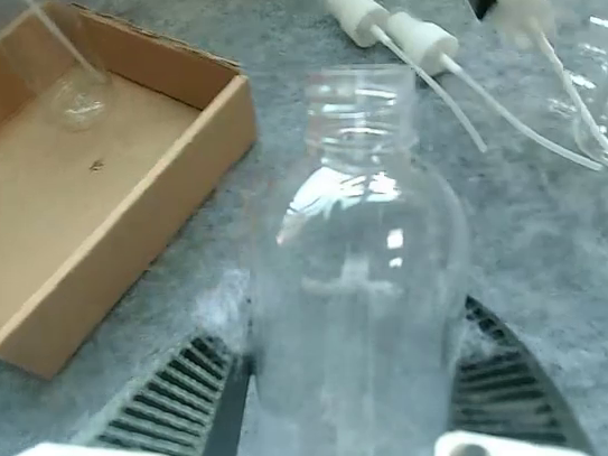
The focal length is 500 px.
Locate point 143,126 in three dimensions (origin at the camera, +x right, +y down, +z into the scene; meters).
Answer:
(-0.089, -0.056, 0.278)

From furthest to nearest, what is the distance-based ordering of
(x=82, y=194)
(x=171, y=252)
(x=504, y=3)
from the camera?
(x=82, y=194) > (x=171, y=252) > (x=504, y=3)

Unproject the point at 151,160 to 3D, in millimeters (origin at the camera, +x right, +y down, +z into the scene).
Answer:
(-80, -35, 264)

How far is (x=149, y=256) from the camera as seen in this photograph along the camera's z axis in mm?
227

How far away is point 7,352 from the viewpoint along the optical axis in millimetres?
178

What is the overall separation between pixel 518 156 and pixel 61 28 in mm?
234

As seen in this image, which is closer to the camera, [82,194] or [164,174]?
[164,174]

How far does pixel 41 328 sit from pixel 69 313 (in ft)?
0.04

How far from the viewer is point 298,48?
299mm

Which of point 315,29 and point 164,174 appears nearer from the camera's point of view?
point 164,174

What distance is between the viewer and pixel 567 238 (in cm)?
21.7

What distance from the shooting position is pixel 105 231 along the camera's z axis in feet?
0.64

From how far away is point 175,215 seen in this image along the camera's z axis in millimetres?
229

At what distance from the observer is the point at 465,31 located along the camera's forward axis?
0.29m

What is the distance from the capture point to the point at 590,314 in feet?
0.65

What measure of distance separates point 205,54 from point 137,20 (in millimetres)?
125

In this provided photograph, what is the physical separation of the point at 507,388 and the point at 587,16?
0.27 meters

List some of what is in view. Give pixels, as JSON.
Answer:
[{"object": "bottle", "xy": [358, 222]}]
